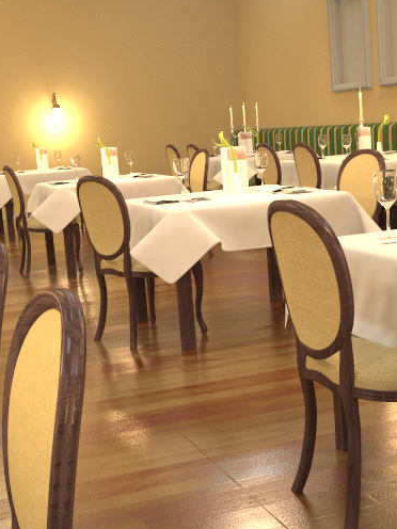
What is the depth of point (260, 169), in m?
5.717
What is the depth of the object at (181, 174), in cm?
571.8
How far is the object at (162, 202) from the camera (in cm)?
540.0
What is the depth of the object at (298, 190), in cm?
534.1
